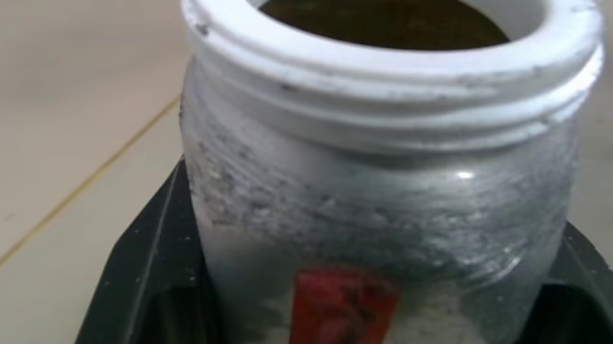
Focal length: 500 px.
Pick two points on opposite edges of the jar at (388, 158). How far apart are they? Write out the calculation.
Real size ≈ 4.5 cm
Edges: (185, 156), (575, 161)
Size in pixels = √((575 - 185)² + (161 - 156)²) = 390 px
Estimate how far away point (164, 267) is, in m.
0.061
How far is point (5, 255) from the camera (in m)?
0.268
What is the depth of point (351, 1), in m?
0.069
